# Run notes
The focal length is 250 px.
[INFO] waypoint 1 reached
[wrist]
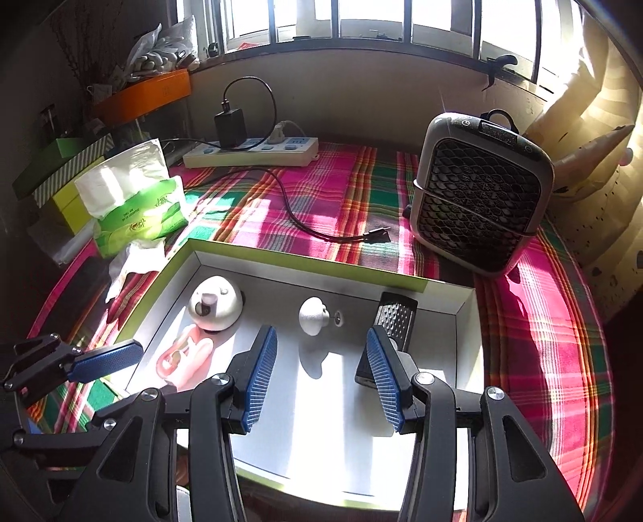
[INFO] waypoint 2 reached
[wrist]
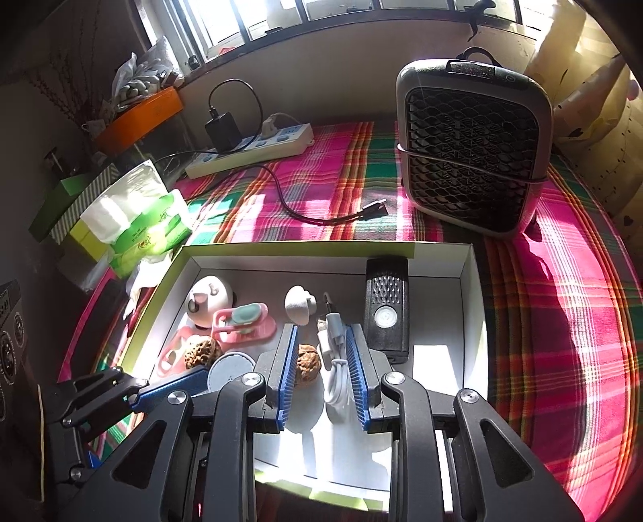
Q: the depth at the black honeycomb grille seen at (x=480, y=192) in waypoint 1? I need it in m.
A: 0.156m.
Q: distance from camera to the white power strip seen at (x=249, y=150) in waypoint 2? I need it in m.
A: 0.358m.
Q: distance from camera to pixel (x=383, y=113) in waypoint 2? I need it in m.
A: 0.399m.
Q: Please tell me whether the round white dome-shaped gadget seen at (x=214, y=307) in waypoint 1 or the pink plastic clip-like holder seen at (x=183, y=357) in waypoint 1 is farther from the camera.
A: The round white dome-shaped gadget.
